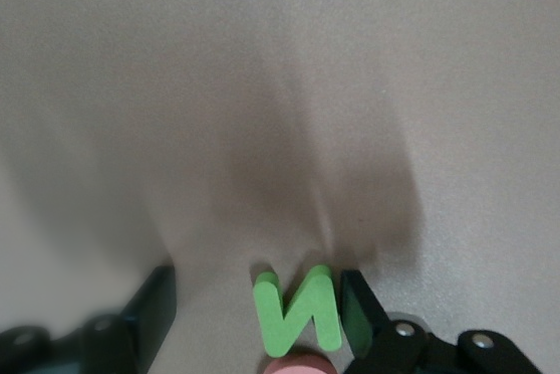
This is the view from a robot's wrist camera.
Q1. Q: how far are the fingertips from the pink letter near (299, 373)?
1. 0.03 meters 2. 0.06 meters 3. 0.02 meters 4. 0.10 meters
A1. 1. 0.03 meters

